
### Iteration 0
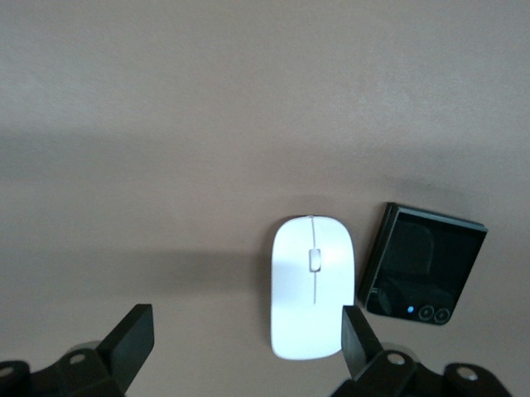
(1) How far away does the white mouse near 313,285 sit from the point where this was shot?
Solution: 211 millimeters.
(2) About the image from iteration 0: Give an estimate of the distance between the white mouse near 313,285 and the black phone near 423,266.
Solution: 85 millimeters.

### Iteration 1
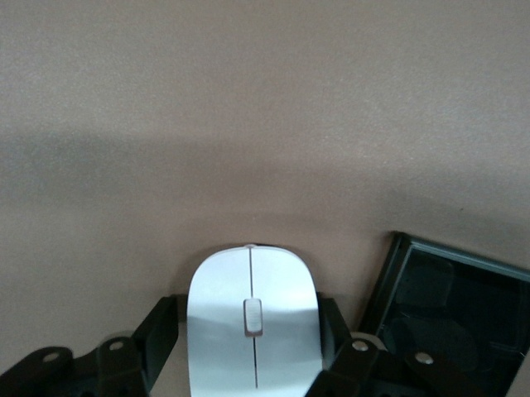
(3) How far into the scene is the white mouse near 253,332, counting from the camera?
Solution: 131 millimeters.

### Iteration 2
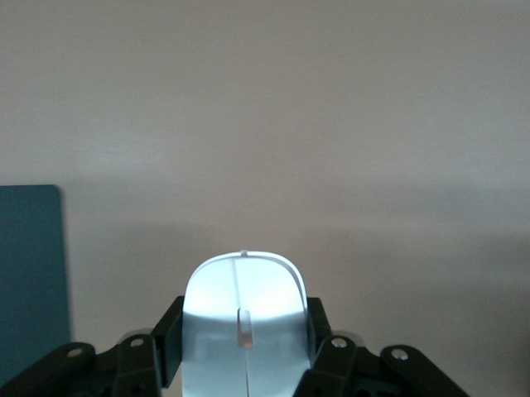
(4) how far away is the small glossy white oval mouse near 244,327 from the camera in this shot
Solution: 131 millimeters.

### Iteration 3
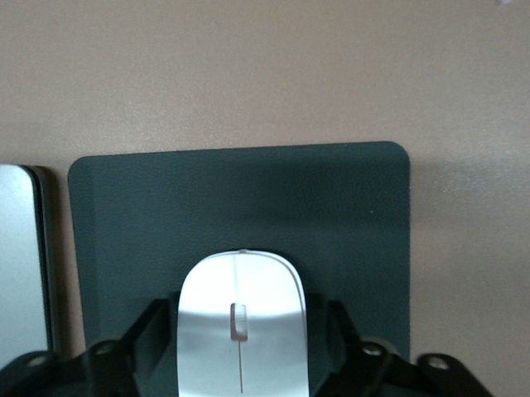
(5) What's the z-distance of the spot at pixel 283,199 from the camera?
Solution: 149 millimeters.
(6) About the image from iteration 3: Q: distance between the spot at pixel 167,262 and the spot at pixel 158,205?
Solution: 28 millimeters.
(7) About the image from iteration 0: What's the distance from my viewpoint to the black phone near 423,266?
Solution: 231 millimeters.
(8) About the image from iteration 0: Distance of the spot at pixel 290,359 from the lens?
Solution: 231 millimeters.
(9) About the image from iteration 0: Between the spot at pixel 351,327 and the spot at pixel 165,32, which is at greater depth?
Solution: The spot at pixel 165,32.
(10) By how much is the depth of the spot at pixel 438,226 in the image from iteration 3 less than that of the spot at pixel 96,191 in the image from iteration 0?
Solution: 56 millimeters.
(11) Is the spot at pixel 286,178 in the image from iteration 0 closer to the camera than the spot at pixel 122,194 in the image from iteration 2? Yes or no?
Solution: Yes.
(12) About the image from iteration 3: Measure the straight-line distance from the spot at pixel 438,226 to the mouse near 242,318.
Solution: 100 millimeters.
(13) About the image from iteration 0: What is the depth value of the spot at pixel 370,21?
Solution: 201 millimeters.
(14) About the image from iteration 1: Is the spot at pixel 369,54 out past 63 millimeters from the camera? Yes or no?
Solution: Yes.
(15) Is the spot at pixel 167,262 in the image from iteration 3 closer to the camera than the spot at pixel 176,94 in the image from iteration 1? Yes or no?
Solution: No.
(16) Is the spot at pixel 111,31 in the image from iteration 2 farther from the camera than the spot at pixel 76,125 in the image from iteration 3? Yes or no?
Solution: Yes.
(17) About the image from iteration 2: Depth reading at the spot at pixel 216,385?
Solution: 132 millimeters.
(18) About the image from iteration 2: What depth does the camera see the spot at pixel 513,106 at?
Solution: 288 millimeters.
